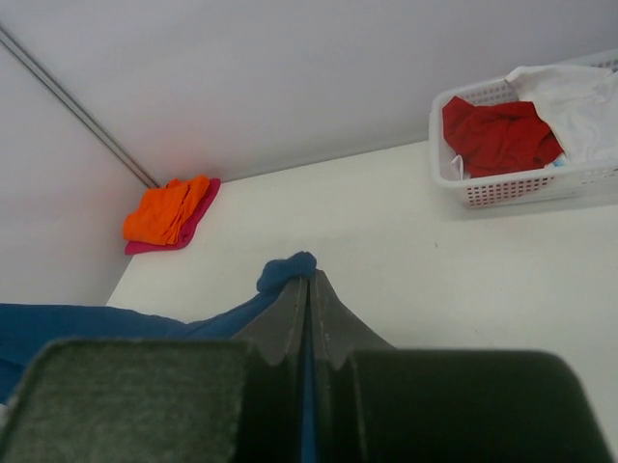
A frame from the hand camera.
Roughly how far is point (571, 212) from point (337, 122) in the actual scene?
502 millimetres
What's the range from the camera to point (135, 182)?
1140 millimetres
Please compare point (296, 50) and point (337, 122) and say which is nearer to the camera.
point (296, 50)
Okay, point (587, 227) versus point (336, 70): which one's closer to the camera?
point (587, 227)
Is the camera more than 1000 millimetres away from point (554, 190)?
nope
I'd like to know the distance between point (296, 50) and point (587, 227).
603 millimetres
